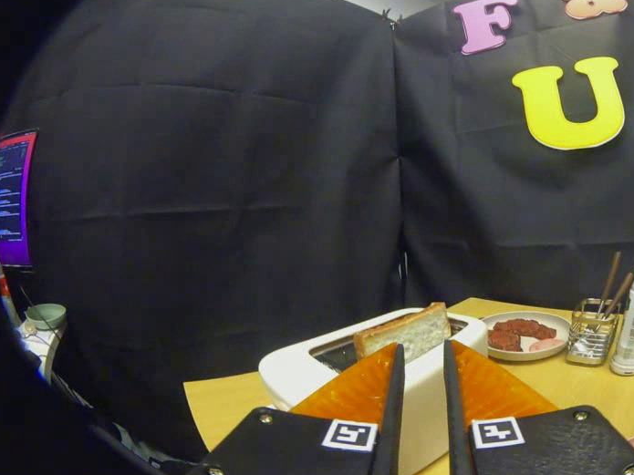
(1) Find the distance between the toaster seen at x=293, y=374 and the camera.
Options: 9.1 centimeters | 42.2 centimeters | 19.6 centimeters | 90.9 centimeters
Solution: 19.6 centimeters
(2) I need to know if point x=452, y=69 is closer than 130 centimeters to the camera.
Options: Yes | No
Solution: Yes
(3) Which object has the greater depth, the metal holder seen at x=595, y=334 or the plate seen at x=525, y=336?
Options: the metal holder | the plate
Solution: the plate
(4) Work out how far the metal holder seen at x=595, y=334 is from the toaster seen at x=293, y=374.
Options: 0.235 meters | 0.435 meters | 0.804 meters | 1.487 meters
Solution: 0.435 meters
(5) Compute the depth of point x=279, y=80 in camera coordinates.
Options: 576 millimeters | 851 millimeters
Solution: 851 millimeters
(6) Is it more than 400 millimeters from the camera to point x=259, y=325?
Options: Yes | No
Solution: Yes
